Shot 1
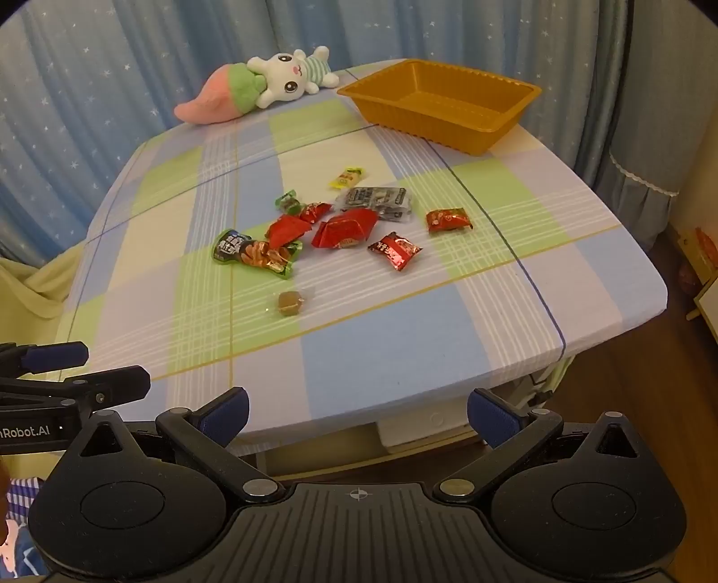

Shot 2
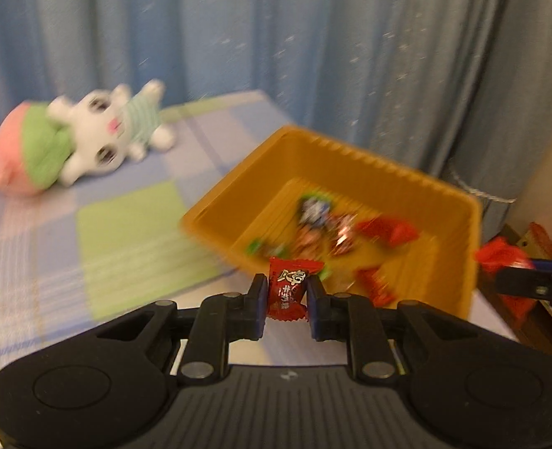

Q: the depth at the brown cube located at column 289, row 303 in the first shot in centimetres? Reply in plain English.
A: The range from the camera to the brown cube located at column 289, row 303 in the first shot is 31.1 cm.
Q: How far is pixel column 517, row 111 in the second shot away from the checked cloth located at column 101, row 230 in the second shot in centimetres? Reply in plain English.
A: The actual distance between pixel column 517, row 111 in the second shot and the checked cloth located at column 101, row 230 in the second shot is close to 119.5 cm.
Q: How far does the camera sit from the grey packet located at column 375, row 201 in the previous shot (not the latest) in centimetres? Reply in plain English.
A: The range from the camera to the grey packet located at column 375, row 201 in the previous shot (not the latest) is 35.3 cm.
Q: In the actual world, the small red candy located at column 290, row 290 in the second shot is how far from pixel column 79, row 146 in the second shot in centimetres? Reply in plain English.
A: The actual distance between the small red candy located at column 290, row 290 in the second shot and pixel column 79, row 146 in the second shot is close to 38.7 cm.
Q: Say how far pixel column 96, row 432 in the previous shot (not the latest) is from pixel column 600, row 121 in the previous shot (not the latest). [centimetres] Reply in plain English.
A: Taking depth into account, pixel column 96, row 432 in the previous shot (not the latest) and pixel column 600, row 121 in the previous shot (not the latest) are 155.2 cm apart.
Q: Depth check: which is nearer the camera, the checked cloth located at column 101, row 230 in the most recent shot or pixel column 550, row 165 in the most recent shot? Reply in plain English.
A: Of pixel column 550, row 165 in the most recent shot and the checked cloth located at column 101, row 230 in the most recent shot, the one nearer the lens is the checked cloth located at column 101, row 230 in the most recent shot.
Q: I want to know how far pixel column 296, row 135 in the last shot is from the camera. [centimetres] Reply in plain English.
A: Looking through the camera, pixel column 296, row 135 in the last shot is about 38.6 cm away.
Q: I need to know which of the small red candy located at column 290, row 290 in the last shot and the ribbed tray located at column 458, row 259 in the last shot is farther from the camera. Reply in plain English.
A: Between the ribbed tray located at column 458, row 259 in the last shot and the small red candy located at column 290, row 290 in the last shot, the one that lies farther from the camera is the ribbed tray.
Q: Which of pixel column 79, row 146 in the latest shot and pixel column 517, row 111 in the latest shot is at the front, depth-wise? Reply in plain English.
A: Of pixel column 79, row 146 in the latest shot and pixel column 517, row 111 in the latest shot, the lower depth value goes to pixel column 79, row 146 in the latest shot.
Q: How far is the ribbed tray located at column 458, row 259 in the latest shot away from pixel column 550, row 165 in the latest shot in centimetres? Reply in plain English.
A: The distance separating the ribbed tray located at column 458, row 259 in the latest shot and pixel column 550, row 165 in the latest shot is roughly 130.9 cm.
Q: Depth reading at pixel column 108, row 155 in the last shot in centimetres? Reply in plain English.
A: Relative to the camera, pixel column 108, row 155 in the last shot sits at a depth of 39.2 cm.
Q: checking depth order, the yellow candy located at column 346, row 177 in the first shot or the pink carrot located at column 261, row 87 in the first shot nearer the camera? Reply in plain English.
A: Between the yellow candy located at column 346, row 177 in the first shot and the pink carrot located at column 261, row 87 in the first shot, the lens is nearest to the yellow candy.
